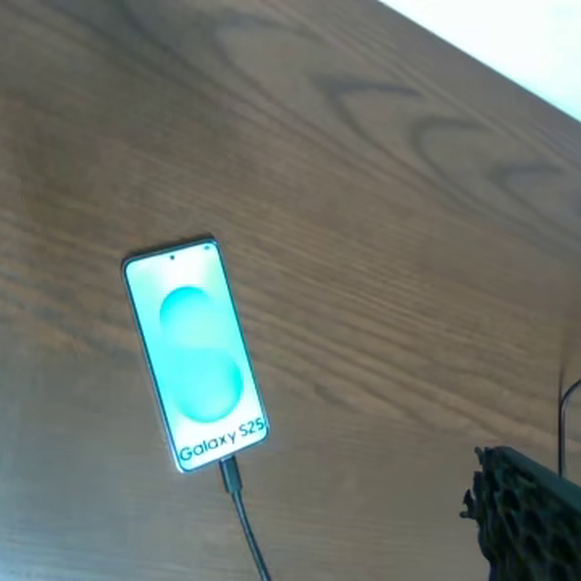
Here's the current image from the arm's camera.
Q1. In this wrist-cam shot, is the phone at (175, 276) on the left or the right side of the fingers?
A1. left

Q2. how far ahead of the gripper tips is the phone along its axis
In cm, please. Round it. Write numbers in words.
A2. twenty-five centimetres

